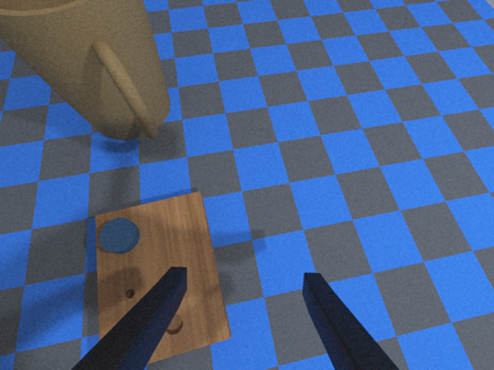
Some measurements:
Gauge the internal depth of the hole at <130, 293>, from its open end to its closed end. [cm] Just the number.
0.6

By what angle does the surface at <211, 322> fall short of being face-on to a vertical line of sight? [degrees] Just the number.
0

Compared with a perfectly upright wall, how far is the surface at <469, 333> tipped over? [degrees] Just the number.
90

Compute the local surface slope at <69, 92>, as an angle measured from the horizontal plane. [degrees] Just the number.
87

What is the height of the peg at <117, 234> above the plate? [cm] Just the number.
0.9

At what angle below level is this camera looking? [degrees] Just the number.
67

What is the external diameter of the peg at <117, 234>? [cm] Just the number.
2.5

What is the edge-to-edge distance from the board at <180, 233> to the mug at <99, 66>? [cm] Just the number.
4.9

